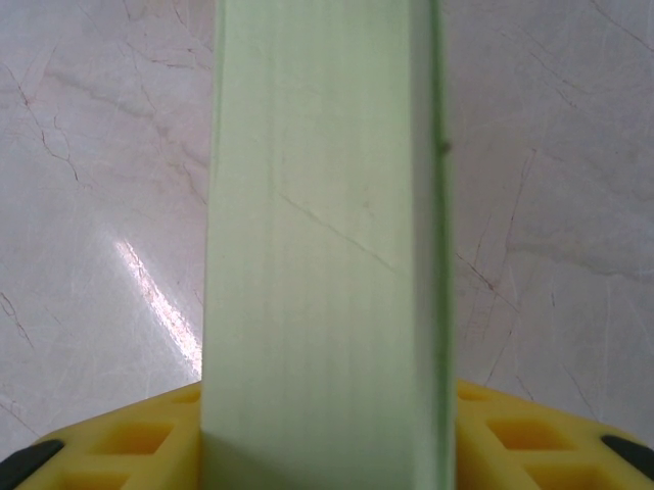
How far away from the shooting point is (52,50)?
0.660 ft

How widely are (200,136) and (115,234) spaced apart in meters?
0.060

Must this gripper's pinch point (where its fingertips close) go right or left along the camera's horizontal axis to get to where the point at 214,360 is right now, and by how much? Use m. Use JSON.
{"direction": "left", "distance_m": 0.020}

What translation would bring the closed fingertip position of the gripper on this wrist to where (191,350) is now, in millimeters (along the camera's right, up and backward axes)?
(-58, -10, -81)

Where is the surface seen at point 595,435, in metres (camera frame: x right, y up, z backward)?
(0.043, -0.030, -0.063)

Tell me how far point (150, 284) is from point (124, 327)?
0.023 m

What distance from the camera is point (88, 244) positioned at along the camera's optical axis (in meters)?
0.187

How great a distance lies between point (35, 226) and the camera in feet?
0.630

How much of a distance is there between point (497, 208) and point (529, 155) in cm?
2.5

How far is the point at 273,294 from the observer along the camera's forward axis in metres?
0.067

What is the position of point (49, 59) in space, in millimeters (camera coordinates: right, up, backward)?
(-138, 94, -201)

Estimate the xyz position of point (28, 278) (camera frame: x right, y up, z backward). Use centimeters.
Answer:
(-14.0, -1.5, -19.0)

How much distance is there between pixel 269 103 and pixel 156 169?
134mm

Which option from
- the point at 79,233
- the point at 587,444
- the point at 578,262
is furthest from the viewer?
the point at 79,233

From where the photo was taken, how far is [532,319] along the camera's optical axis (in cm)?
15.5

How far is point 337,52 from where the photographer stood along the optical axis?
0.228 feet

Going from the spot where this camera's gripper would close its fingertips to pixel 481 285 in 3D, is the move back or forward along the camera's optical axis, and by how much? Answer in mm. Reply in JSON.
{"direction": "forward", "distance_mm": 66}

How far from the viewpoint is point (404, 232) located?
0.065m

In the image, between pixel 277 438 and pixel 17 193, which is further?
pixel 17 193

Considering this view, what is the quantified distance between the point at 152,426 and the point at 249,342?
0.024 metres

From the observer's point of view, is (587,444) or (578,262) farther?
(578,262)

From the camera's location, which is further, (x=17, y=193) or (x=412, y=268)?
(x=17, y=193)

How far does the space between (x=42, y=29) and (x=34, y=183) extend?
0.081 metres

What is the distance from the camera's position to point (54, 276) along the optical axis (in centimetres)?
18.8

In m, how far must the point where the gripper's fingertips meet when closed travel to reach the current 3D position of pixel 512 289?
0.099

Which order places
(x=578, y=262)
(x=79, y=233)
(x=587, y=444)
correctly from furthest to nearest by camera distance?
(x=79, y=233) → (x=578, y=262) → (x=587, y=444)

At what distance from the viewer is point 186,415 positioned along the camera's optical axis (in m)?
0.072
